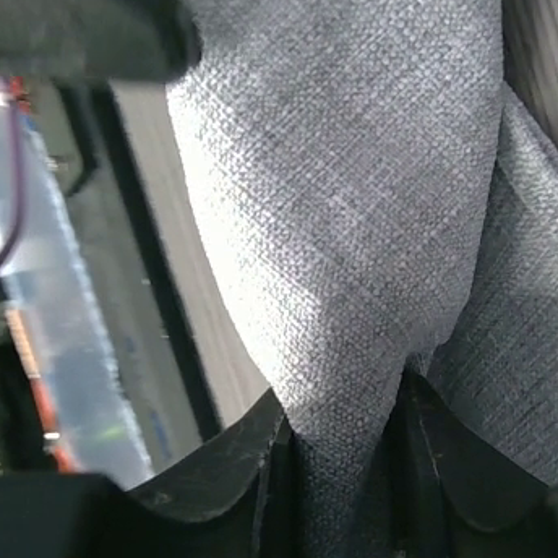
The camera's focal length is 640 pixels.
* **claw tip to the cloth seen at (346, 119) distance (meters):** 0.069
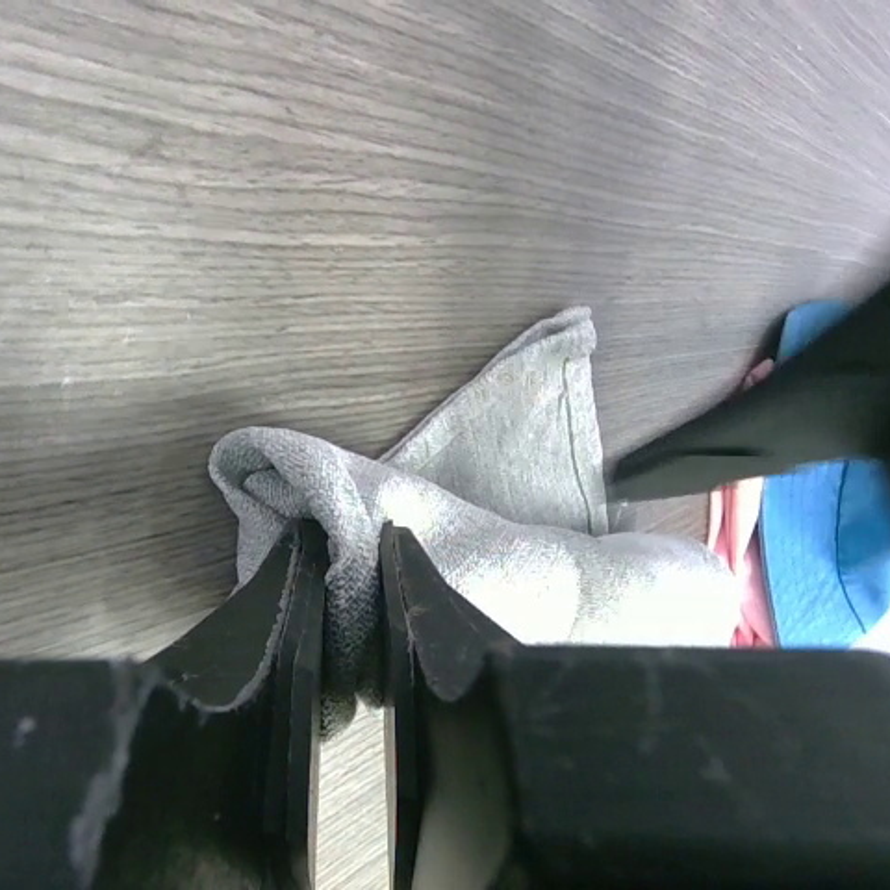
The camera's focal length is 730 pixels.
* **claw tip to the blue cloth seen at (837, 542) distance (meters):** 0.351
